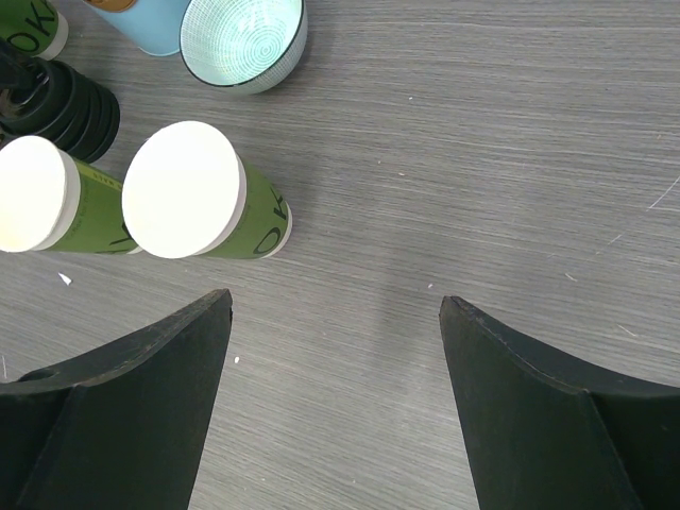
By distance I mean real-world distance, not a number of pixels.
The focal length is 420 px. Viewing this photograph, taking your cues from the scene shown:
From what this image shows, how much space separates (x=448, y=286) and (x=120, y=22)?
1.227ft

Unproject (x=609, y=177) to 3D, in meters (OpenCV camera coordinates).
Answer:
(0.185, -0.053, 0.285)

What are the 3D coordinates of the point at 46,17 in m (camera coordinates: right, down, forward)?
(-0.321, -0.257, 0.448)

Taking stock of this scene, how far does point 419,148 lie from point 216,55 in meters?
0.197

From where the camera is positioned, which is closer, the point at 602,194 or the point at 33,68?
the point at 602,194

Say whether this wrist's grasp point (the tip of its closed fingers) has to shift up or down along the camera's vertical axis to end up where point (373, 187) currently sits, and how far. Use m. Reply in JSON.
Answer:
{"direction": "up", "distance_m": 0.072}

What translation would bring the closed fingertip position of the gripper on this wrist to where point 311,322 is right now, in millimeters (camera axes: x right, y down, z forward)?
(-21, 37, 187)

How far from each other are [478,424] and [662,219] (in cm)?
24.9

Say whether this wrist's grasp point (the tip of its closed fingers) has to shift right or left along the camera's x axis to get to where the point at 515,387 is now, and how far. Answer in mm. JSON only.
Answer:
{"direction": "right", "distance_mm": 39}

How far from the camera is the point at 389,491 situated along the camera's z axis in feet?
0.984

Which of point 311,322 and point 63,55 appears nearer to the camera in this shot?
point 311,322

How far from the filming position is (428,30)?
341 mm

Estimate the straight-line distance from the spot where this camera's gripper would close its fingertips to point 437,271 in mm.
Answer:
179

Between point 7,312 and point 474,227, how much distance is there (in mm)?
484

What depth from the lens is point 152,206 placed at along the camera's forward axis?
265 millimetres

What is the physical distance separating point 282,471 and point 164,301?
0.598 feet

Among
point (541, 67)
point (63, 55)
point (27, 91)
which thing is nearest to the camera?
point (541, 67)

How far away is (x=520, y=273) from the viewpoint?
0.294 metres

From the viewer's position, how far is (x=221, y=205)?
25.1 centimetres

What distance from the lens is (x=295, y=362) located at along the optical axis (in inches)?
13.21

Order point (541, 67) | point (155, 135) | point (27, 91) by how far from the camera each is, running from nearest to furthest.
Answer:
point (155, 135) < point (541, 67) < point (27, 91)

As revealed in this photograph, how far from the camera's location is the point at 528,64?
31.2cm

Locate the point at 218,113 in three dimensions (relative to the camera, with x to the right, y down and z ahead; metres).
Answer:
(-0.117, -0.134, 0.394)

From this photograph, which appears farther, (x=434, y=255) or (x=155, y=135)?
(x=434, y=255)

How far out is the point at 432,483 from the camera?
0.957 feet

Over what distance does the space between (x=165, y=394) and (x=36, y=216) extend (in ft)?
0.902

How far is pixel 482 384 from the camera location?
0.105 m
